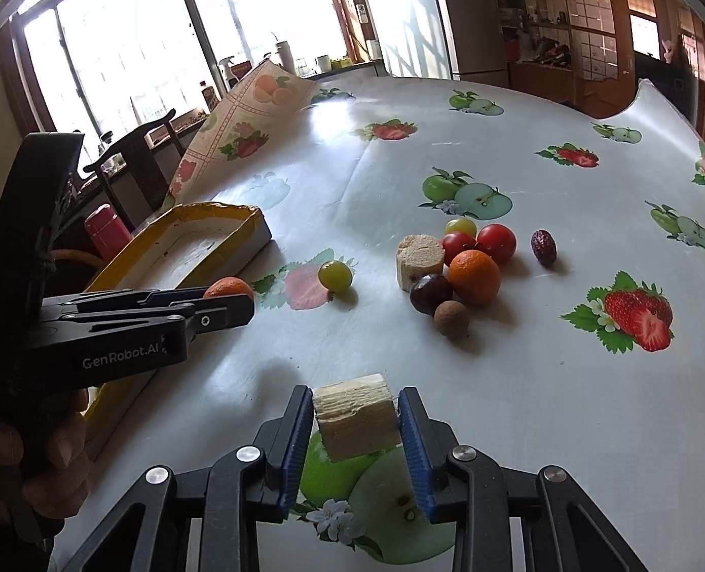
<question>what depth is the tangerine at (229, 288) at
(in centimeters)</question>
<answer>Approximately 18.1 centimeters.</answer>
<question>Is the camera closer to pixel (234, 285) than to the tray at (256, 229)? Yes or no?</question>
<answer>Yes.</answer>
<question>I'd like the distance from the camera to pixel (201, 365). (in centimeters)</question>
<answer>Approximately 21.6 centimeters.</answer>
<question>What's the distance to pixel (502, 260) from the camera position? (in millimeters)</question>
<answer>Approximately 211 millimeters.</answer>
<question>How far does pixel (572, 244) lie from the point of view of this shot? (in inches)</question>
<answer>Approximately 8.2 inches.</answer>
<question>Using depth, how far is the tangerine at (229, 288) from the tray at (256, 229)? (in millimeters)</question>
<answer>Approximately 135 millimeters.</answer>
